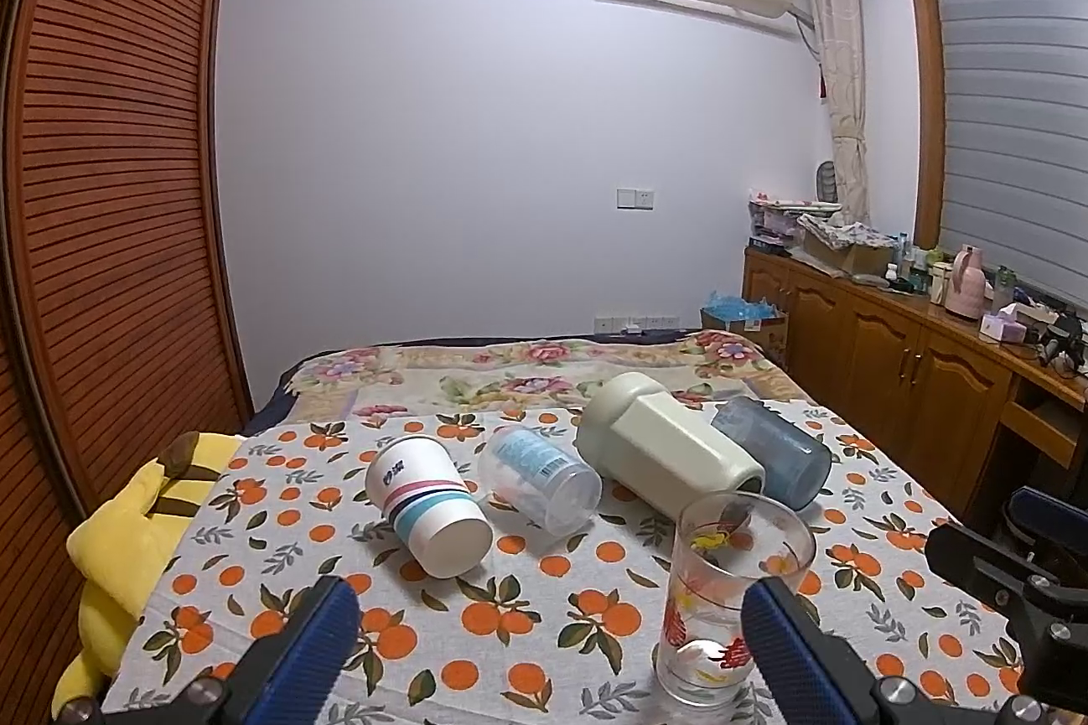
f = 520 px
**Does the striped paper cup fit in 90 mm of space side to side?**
Yes.

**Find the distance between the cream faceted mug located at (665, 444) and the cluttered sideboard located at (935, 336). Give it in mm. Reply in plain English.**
The cream faceted mug and the cluttered sideboard sit about 1449 mm from each other.

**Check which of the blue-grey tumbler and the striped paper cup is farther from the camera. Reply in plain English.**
In this photo, of the blue-grey tumbler and the striped paper cup, the more distant one is the blue-grey tumbler.

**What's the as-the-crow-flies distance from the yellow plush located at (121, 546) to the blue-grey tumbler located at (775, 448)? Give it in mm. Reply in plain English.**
The straight-line distance between the yellow plush and the blue-grey tumbler is 654 mm.

